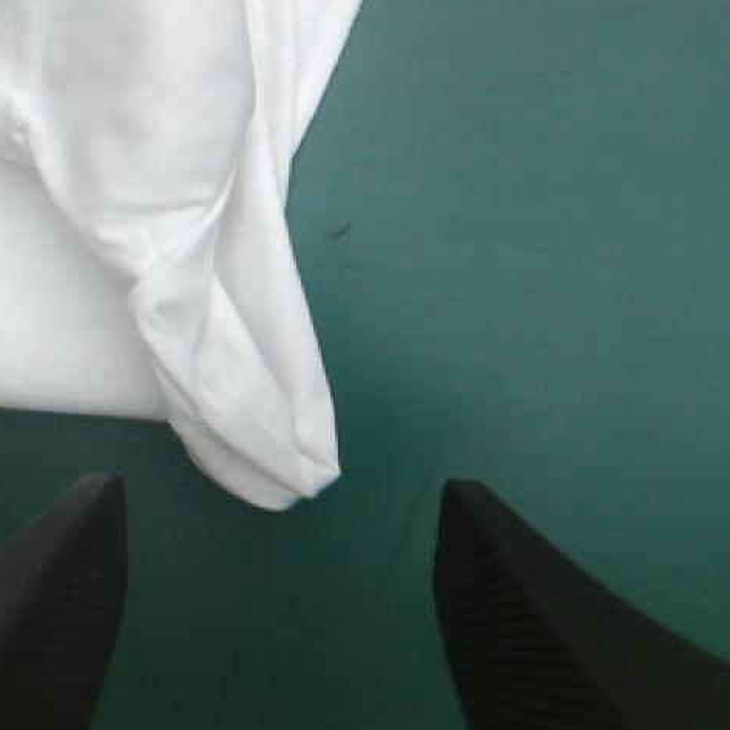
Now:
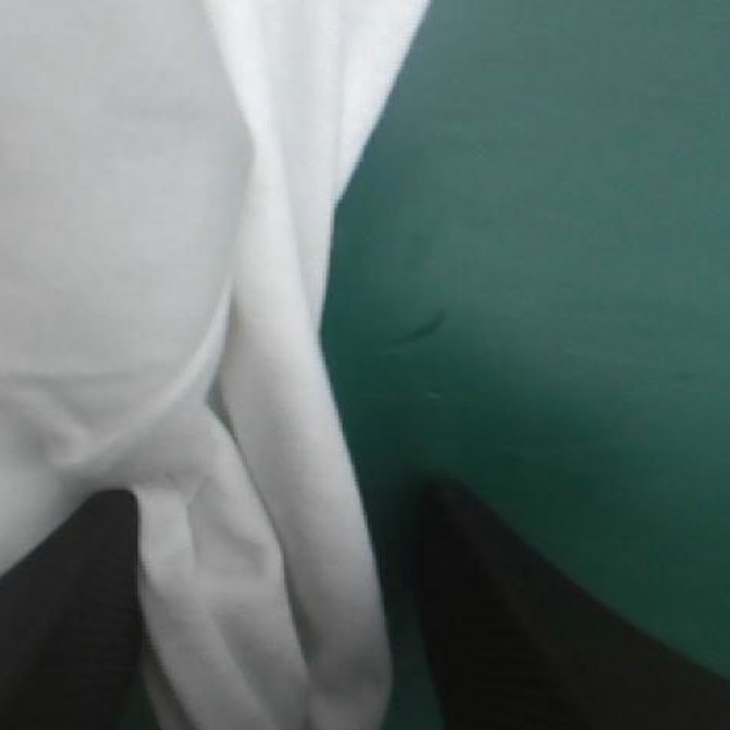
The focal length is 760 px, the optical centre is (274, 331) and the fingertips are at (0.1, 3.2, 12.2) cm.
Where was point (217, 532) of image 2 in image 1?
[221, 341]
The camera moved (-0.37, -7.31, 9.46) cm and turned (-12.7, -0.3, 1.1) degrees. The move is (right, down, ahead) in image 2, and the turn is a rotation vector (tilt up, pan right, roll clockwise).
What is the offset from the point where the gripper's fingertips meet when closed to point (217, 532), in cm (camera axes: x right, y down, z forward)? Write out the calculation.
In image 1: (221, 341)
Lens distortion: small
Corrected for the turn = (221, 341) rotated by (12.7, 0.3, -1.1) degrees = (222, 171)
Shift in y = 171 - 532 = -361 px
Pixels from centre = 171 - 331 = -160 px
Depth = (focal length * move down - pixels from centre * move ahead) / shift = (760 * (-7.31) - (-160) * 9.46) / (-361) = (-5555.6 - (-1513.6)) / (-361) = -4042 / (-361) = 11.2 cm
Right of the camera = (x - centre x) * depth / focal length = (217 - 274) * 11.2 / 760 = -0.8 cm
Down from the camera = (y - centre y) * depth / focal length = (532 - 331) * 11.2 / 760 = 3.0 cm
Offset = (right, down, depth) - fingertips = (-0.8, 3.0, 11.2) - (0.1, 3.2, 12.2) = (-0.9, -0.2, -1.0) cm
Would closing now pinch that exact spot? yes
